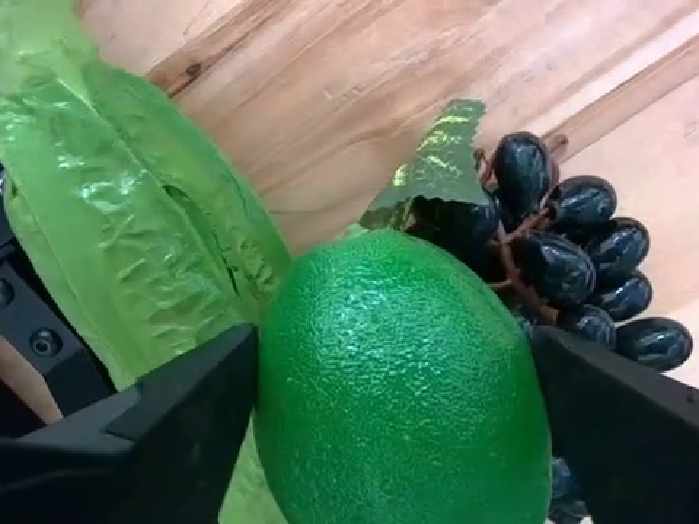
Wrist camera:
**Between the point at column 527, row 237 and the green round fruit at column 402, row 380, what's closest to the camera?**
Going with the green round fruit at column 402, row 380.

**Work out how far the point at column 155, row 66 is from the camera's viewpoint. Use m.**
Its depth is about 0.155 m.

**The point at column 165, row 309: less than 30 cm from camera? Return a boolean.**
true

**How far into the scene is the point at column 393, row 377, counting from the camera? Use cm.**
9.0 cm, roughly.

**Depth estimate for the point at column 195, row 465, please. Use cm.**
Estimated at 7.5 cm.

